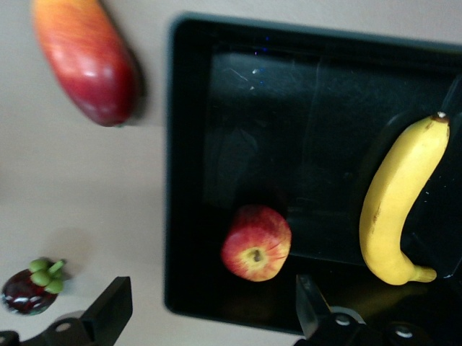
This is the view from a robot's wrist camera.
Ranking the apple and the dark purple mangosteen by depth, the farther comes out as the dark purple mangosteen.
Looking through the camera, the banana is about 25.4 cm away.
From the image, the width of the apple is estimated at 5.9 cm.
